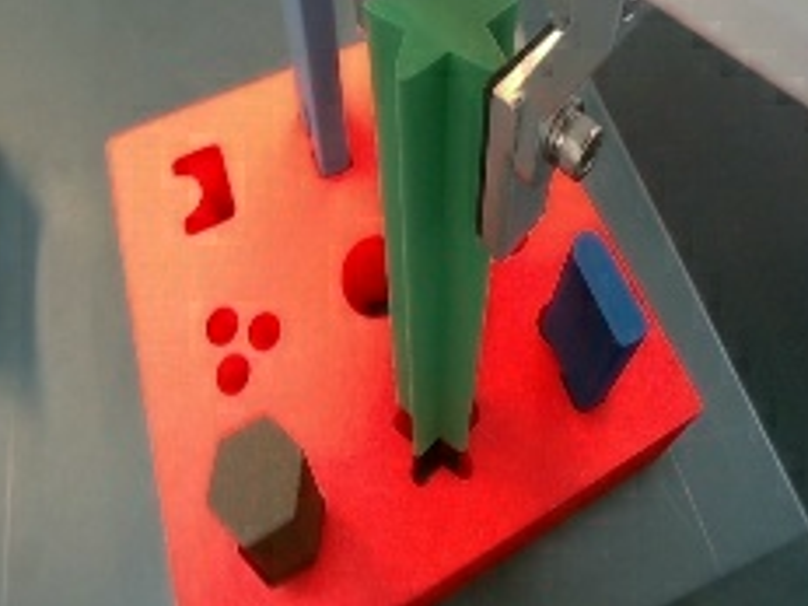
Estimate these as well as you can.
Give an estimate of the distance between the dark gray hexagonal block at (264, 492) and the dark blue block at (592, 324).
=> 0.131 meters
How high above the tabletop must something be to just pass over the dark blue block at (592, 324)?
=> 0.101 meters
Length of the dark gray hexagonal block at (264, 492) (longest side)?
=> 0.051 meters
